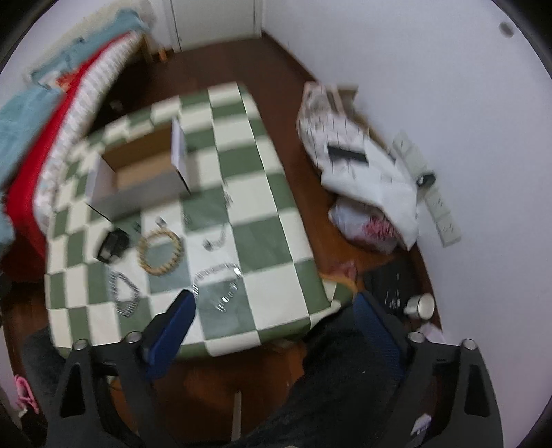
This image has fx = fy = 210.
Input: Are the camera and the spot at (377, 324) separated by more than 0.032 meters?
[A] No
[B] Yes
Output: [B]
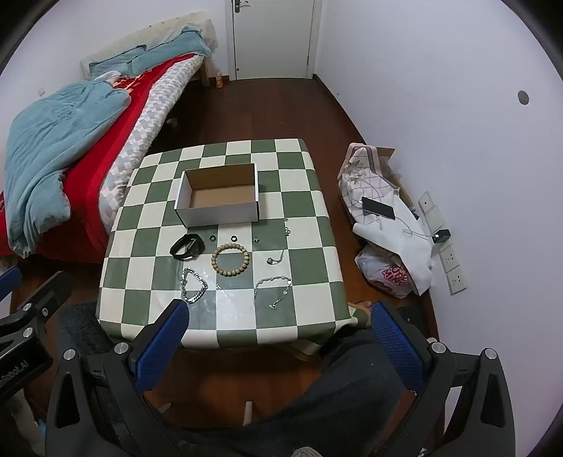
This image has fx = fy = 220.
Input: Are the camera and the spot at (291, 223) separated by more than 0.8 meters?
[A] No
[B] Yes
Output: [A]
